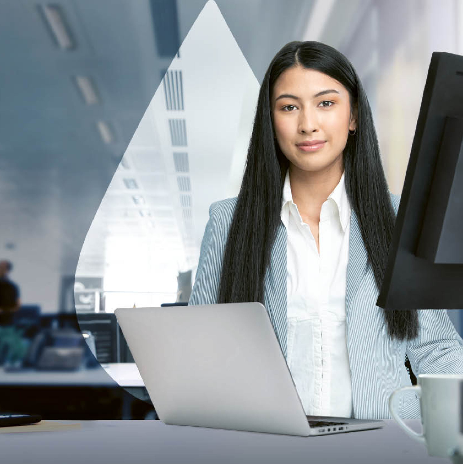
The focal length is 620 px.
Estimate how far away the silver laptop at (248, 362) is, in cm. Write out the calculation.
Edge pixels: (115, 311), (382, 426)
True size ≈ 43.1 cm
Size in pixels = √((382 - 115)² + (426 - 311)²) = 291 px
Distance = focal length · true size / size in pixels = 620 · 43.1 / 291 = 91.8 cm
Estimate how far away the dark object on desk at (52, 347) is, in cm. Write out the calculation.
Edge pixels: (28, 352), (85, 352)
True size ≈ 30.4 cm
Size in pixels = 85 - 28 = 57 px
Distance = focal length · true size / size in pixels = 620 · 30.4 / 57 = 330.7 cm
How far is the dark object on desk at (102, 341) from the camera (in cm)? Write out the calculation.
Edge pixels: (100, 312), (100, 363)
True size ≈ 26.7 cm
Size in pixels = 363 - 312 = 51 px
Distance = focal length · true size / size in pixels = 620 · 26.7 / 51 = 324.6 cm
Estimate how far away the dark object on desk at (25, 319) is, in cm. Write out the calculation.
Edge pixels: (27, 304), (27, 338)
True size ≈ 18.1 cm
Size in pixels = 338 - 304 = 34 px
Distance = focal length · true size / size in pixels = 620 · 18.1 / 34 = 330.1 cm
